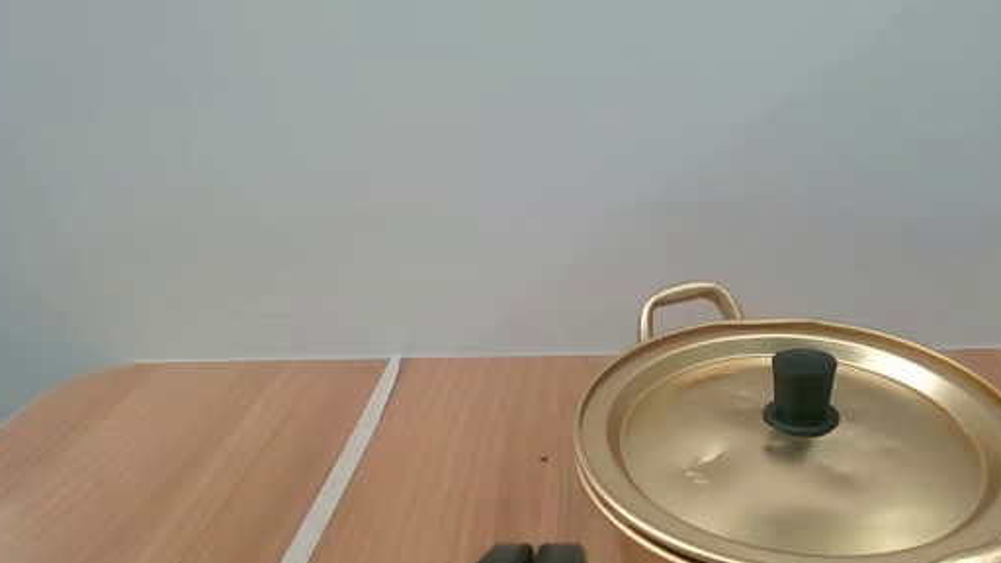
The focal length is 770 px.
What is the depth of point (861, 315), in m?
0.489
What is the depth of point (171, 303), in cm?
49.0
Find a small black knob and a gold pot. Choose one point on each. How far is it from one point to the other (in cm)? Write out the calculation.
Small black knob: at (802, 409), depth ≈ 27.6 cm
Gold pot: at (814, 485), depth ≈ 25.7 cm
Difference in the image plane ≈ 2.5 cm
Depth difference = 27.6 - 25.7 = 1.9 cm
Straight-line distance = √(difference in the image plane² + depth difference²) = √(2.5² + 1.9²) = 3.1 cm
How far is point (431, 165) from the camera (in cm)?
44.3
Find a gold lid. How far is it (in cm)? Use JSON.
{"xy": [927, 472], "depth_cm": 26.2}
